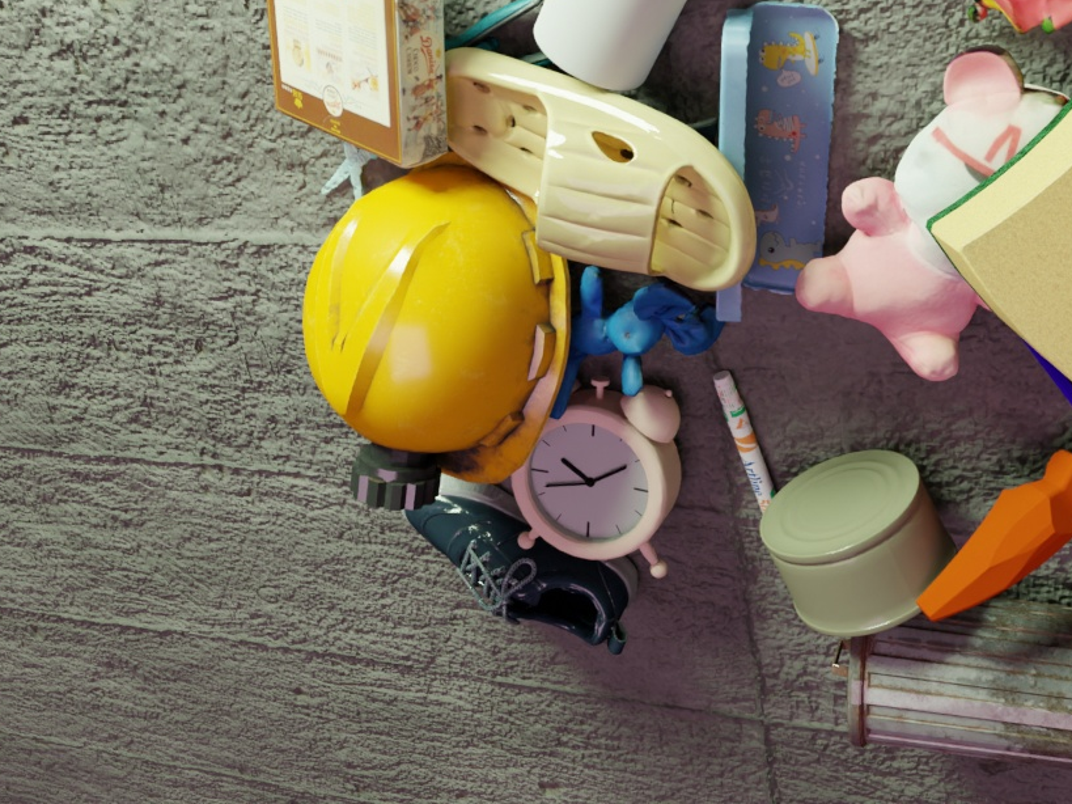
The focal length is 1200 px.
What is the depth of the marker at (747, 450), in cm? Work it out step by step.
Edge pixels: (721, 371), (768, 505)
True size across the view ≈ 11.1 cm
Size in the image = √((768 - 721)² + (505 - 371)²) = 142 px
Distance from the camera = focal length · true size / size in the image = 1200 · 11.1 / 142 = 93.8 cm
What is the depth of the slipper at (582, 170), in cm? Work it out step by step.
Edge pixels: (447, 123), (756, 238)
True size across the view ≈ 21.2 cm
Size in the image = √((756 - 447)² + (238 - 123)²) = 330 px
Distance from the camera = focal length · true size / size in the image = 1200 · 21.2 / 330 = 77.1 cm
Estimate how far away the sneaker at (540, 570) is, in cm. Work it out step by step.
Edge pixels: (404, 514), (626, 639)
True size across the view ≈ 22.3 cm
Size in the image = √((626 - 404)² + (639 - 514)²) = 255 px
Distance from the camera = focal length · true size / size in the image = 1200 · 22.3 / 255 = 104.9 cm
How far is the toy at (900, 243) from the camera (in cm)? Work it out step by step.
Edge pixels: (1007, 53), (866, 324)
True size across the view ≈ 19.1 cm
Size in the image = √((1007 - 866)² + (324 - 53)²) = 305 px
Distance from the camera = focal length · true size / size in the image = 1200 · 19.1 / 305 = 75.1 cm
